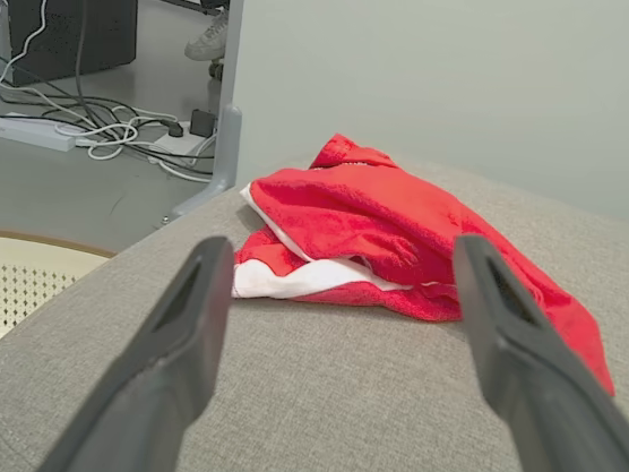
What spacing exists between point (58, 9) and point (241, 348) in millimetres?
1724

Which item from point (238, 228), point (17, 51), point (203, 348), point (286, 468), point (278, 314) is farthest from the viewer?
point (17, 51)

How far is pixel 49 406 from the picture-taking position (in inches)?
10.57

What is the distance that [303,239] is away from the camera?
1.163ft

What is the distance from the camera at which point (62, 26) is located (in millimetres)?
1718

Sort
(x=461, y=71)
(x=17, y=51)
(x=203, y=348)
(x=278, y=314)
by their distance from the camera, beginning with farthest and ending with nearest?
(x=17, y=51) > (x=461, y=71) > (x=278, y=314) > (x=203, y=348)

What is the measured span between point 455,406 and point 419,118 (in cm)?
70.2

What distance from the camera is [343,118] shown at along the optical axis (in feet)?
3.20

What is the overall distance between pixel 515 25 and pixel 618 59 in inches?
6.07

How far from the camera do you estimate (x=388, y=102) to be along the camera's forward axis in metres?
0.93

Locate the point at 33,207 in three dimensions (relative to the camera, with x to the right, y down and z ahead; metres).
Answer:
(-0.562, -0.057, 1.147)

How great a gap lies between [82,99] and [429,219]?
1601 millimetres

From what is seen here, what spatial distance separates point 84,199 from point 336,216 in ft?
3.23

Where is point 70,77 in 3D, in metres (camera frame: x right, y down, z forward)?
(-0.791, -0.516, 1.836)

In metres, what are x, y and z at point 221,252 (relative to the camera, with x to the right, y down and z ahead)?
(-0.016, 0.003, 0.100)

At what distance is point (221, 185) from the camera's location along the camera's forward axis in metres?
1.12

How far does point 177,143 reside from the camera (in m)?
1.47

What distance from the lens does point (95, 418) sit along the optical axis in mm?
71

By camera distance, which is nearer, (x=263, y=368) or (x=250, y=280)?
(x=263, y=368)

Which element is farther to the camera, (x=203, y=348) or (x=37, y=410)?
(x=37, y=410)

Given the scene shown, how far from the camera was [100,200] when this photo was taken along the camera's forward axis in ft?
3.96

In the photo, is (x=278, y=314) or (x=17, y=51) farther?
(x=17, y=51)

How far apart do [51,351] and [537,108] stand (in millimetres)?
749
